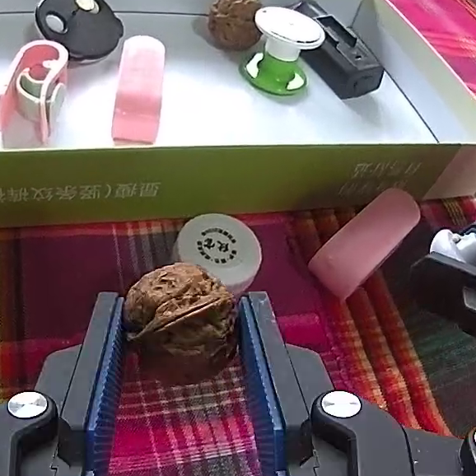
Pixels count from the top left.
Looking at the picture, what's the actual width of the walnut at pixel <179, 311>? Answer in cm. 2.4 cm
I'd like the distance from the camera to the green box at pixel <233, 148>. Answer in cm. 15.6 cm
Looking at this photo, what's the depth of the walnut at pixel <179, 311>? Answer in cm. 10.5 cm
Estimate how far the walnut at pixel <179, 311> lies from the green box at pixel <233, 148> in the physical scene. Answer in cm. 6.5 cm
